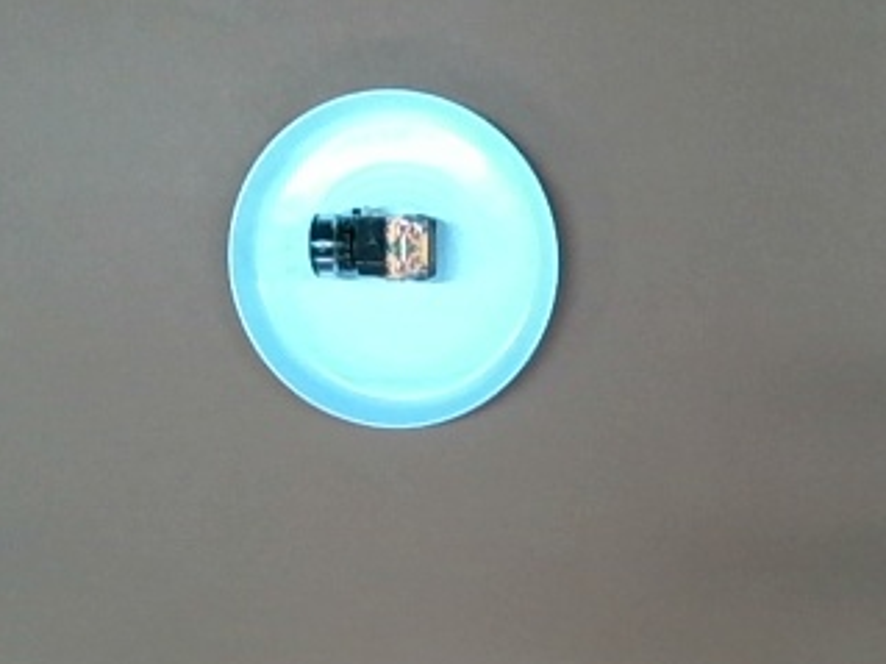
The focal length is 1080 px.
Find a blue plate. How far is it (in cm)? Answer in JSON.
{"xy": [384, 354], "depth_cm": 62.2}
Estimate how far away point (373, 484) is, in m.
0.643
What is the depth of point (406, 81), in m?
0.595
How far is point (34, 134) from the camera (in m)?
0.615
